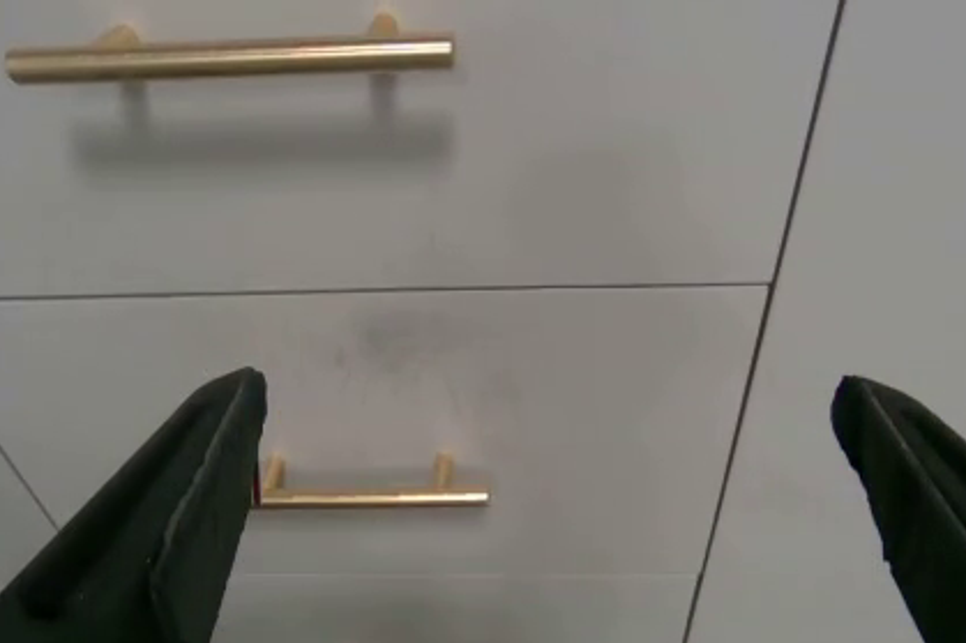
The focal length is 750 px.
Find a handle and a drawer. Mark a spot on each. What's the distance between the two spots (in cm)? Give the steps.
Handle: pixel (116, 58), depth ≈ 22.8 cm
Drawer: pixel (577, 162), depth ≈ 28.7 cm
Difference across the image ≈ 14.8 cm
Depth difference = 28.7 − 22.8 = 5.9 cm
Straight-line distance = √(difference across the image² + depth difference²) = √(14.8² + 5.9²) = 15.9 cm
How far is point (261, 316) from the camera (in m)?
0.339
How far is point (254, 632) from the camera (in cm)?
54.6
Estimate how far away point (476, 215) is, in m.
0.303
